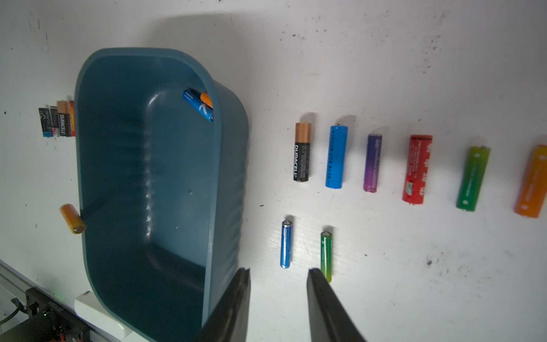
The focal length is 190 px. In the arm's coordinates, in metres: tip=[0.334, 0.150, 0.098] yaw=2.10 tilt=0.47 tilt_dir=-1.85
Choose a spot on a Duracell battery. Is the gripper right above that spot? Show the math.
Duracell battery: pixel (300, 170)
Going straight down, the gripper lands at: (307, 215)
Offset right in the image ≈ -0.004 m
Offset up in the image ≈ 0.042 m
Image right, in the arm's axes = (cos(yaw), sin(yaw)) = (cos(2.10), sin(2.10)) = (-0.505, 0.863)
Image up, in the arm's axes = (-sin(yaw), cos(yaw)) = (-0.863, -0.505)
Move = offset right × image right + offset up × image up = -0.004 × (-0.505, 0.863) + 0.042 × (-0.863, -0.505) = (-0.034, -0.025) m
Goal = tip + move = (0.334, 0.150) + (-0.034, -0.025) = (0.300, 0.125) m
Distance to move = √((-0.034)² + (-0.025)²) = 0.042 m
Lined up (within 0.02 m)? 0.042 ≥ 0.02, so no
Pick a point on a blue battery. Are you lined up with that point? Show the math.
Blue battery: pixel (339, 131)
Going straight down, the gripper lands at: (307, 215)
Offset right in the image ≈ 0.026 m
Offset up in the image ≈ 0.072 m
Image right, in the arm's axes = (cos(yaw), sin(yaw)) = (cos(2.10), sin(2.10)) = (-0.505, 0.863)
Image up, in the arm's axes = (-sin(yaw), cos(yaw)) = (-0.863, -0.505)
Move = offset right × image right + offset up × image up = 0.026 × (-0.505, 0.863) + 0.072 × (-0.863, -0.505) = (-0.075, -0.014) m
Goal = tip + move = (0.334, 0.150) + (-0.075, -0.014) = (0.259, 0.136) m
Distance to move = √((-0.075)² + (-0.014)²) = 0.076 m
Lined up (within 0.02 m)? 0.076 ≥ 0.02, so no
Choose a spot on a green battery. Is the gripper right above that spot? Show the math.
Green battery: pixel (479, 153)
Going straight down, the gripper lands at: (307, 215)
Offset right in the image ≈ 0.116 m
Offset up in the image ≈ 0.057 m
Image right, in the arm's axes = (cos(yaw), sin(yaw)) = (cos(2.10), sin(2.10)) = (-0.505, 0.863)
Image up, in the arm's axes = (-sin(yaw), cos(yaw)) = (-0.863, -0.505)
Move = offset right × image right + offset up × image up = 0.116 × (-0.505, 0.863) + 0.057 × (-0.863, -0.505) = (-0.108, 0.071) m
Goal = tip + move = (0.334, 0.150) + (-0.108, 0.071) = (0.226, 0.221) m
Distance to move = √((-0.108)² + 0.071²) = 0.129 m
Lined up (within 0.02 m)? 0.129 ≥ 0.02, so no
